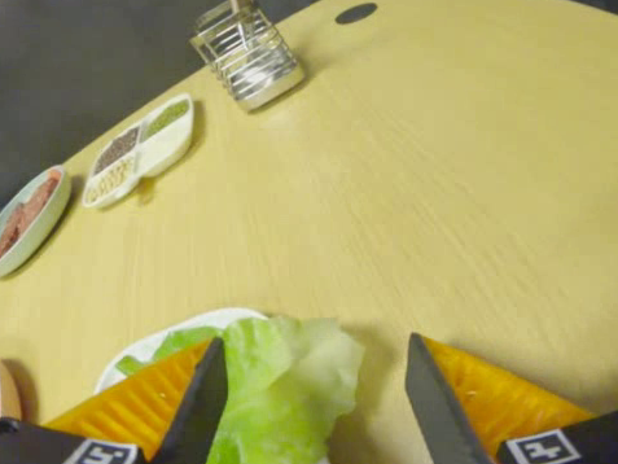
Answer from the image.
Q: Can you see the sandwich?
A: no
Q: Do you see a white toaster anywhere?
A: no
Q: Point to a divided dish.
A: [140, 152]
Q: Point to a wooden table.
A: [543, 201]
